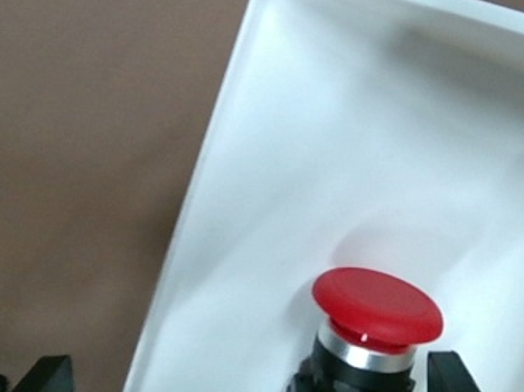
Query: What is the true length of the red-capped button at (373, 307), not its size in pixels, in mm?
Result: Roughly 36 mm
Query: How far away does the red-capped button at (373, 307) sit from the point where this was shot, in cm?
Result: Roughly 16 cm
